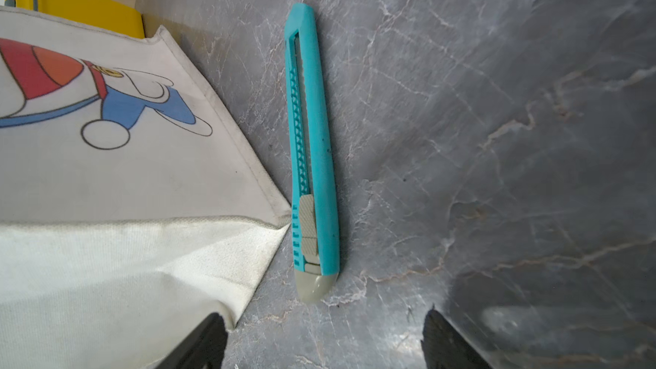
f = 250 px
> Gust hitting the pouch on its outward-facing side: would it move right or left in the photo?
Right
> Would a rule saying the gripper must be to the right of the pouch, in the camera's view, be satisfied?
Yes
